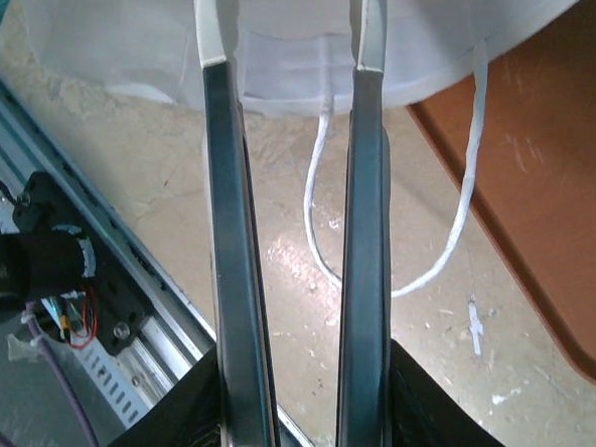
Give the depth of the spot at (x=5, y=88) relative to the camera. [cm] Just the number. 42.8
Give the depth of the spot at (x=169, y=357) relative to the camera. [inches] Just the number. 13.8
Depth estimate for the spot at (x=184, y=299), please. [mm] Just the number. 342
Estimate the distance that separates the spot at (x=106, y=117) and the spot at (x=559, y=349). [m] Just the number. 0.394
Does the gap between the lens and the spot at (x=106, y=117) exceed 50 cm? no
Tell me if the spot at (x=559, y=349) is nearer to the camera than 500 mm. yes
